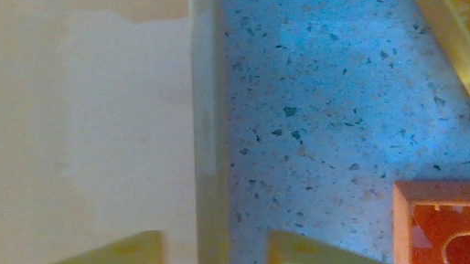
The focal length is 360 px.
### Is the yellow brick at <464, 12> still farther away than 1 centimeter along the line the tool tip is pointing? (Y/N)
Y.

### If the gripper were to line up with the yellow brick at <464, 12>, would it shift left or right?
right

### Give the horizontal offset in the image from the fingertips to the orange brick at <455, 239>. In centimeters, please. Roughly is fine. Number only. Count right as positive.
7

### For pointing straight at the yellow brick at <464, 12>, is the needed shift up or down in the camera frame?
up

